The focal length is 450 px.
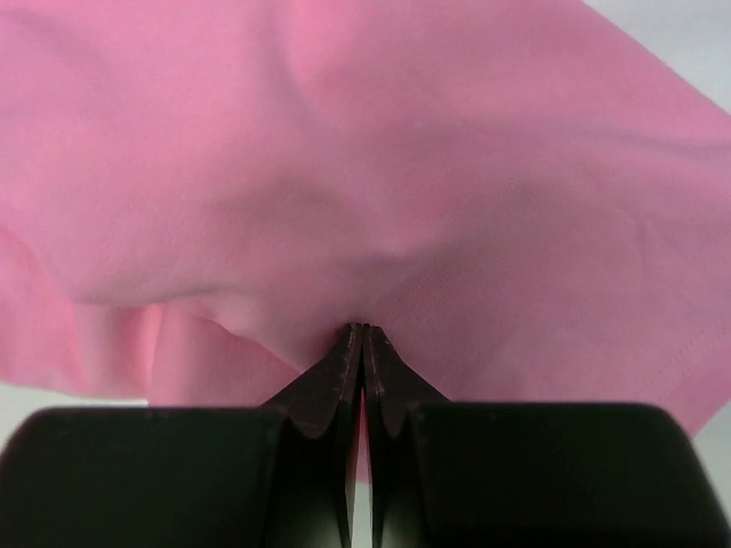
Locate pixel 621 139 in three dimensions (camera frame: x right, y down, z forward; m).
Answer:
(0.078, -0.040, 0.133)

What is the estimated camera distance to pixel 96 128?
0.120 meters

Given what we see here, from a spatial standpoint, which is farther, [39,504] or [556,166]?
[556,166]

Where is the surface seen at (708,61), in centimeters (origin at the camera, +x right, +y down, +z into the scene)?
(11.0, -6.7, 14.1)

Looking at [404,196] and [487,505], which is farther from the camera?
[404,196]

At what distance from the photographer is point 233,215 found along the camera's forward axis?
0.125 m

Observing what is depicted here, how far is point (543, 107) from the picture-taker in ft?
0.425

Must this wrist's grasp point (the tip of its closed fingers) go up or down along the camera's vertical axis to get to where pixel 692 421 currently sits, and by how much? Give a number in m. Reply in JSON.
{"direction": "down", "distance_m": 0.034}

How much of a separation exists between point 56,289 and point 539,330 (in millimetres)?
157

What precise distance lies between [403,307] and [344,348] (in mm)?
32

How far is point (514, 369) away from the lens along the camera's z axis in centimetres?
15.5

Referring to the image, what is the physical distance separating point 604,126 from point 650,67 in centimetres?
2.2

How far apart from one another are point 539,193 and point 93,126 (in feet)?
0.419

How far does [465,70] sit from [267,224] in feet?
0.233

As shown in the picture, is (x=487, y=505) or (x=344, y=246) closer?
(x=487, y=505)

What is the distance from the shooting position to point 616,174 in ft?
0.443

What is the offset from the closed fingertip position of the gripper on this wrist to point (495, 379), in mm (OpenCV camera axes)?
(46, 16, 6)

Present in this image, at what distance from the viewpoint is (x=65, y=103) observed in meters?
0.119

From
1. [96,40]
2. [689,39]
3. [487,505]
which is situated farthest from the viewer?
[689,39]

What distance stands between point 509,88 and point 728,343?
0.119 m

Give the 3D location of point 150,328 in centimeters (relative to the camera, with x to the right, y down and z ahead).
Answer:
(-6.6, 1.8, 14.1)

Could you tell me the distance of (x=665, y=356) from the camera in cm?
15.5

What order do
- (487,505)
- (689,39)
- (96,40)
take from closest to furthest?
(487,505) < (96,40) < (689,39)

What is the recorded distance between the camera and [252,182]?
0.125 m

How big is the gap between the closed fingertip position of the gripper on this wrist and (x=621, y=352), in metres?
0.090

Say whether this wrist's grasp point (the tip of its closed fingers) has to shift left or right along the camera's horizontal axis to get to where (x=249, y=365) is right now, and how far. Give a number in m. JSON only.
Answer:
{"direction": "left", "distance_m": 0.035}

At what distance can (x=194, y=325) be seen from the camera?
136 millimetres
